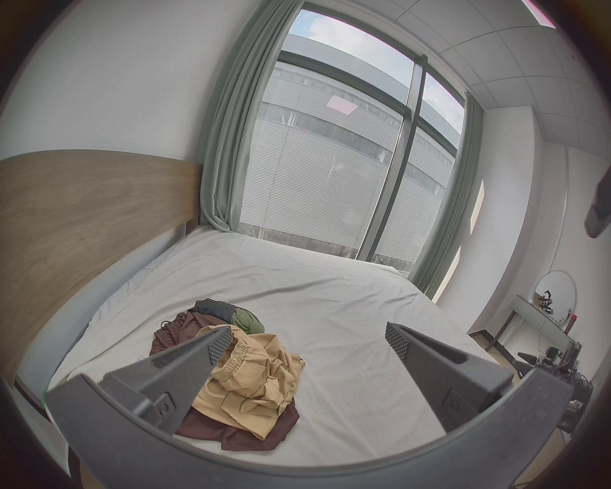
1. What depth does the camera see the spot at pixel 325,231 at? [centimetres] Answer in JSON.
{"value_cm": 159}
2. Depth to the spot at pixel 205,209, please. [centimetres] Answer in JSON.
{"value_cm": 109}
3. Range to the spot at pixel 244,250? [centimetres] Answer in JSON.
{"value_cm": 106}
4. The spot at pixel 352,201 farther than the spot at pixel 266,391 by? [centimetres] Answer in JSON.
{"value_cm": 126}
